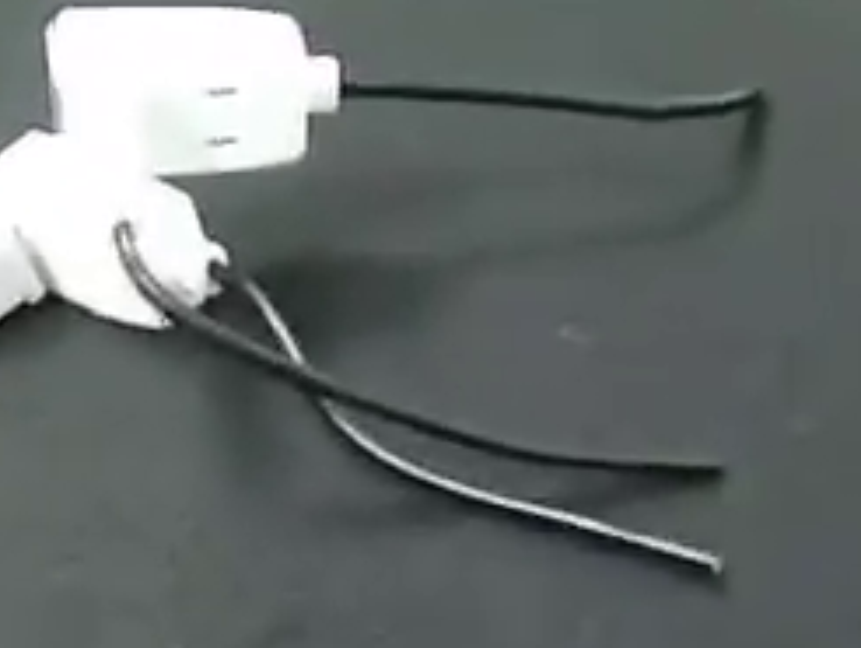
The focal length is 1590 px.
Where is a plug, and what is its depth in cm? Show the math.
Position in the image: (187, 92)
Edge pixels: (50, 91), (337, 91)
Apparent size = 337 - 50 = 287 px
True size ≈ 5.8 cm
Distance = focal length * true size / apparent size = 1590 * 5.8 / 287 = 32.1 cm
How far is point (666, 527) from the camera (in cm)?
27.8
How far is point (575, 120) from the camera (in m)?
0.36
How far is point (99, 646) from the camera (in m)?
0.27
